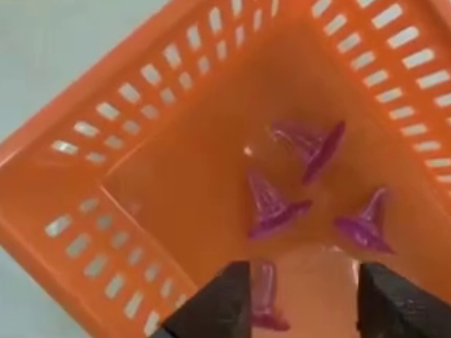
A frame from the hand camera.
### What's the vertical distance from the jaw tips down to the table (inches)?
about 2.7 inches

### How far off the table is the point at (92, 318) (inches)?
about 2.3 inches

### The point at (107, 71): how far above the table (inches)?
about 2.3 inches

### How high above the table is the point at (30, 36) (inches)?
about 0.0 inches

